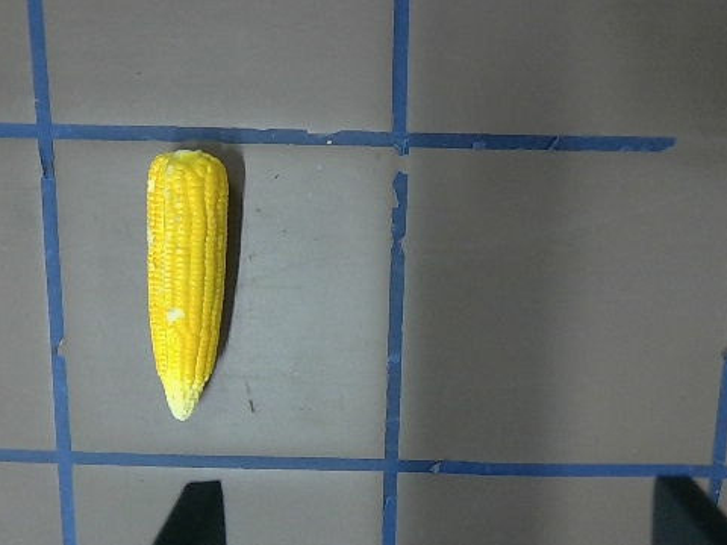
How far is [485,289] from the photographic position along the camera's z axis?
0.49 metres

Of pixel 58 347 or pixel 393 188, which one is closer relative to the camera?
pixel 393 188

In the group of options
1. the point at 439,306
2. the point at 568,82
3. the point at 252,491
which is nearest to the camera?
the point at 568,82

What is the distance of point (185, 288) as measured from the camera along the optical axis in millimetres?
448

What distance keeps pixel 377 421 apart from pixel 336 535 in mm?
96

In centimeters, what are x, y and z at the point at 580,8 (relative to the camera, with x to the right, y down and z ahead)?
(14.0, -17.0, 44.2)

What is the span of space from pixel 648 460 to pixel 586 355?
0.314 ft

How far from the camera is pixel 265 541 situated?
1.763ft

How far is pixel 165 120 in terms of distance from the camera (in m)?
0.47

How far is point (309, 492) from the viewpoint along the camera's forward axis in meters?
0.53

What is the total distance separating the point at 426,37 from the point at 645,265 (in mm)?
216

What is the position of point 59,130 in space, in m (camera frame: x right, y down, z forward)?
(-0.202, -0.095, 0.469)

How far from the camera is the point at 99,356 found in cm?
50.7

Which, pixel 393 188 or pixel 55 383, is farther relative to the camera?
pixel 55 383

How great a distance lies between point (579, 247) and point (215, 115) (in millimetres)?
261

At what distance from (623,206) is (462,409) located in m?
0.18

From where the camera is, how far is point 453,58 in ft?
1.48

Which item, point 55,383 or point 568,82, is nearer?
point 568,82

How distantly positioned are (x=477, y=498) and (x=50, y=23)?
443mm

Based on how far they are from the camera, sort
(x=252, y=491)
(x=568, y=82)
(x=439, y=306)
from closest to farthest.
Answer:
(x=568, y=82) → (x=439, y=306) → (x=252, y=491)

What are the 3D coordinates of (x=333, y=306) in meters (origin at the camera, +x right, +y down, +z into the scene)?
(-0.021, 0.024, 0.494)

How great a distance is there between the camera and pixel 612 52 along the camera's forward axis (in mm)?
448

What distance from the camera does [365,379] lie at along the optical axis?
0.51 metres
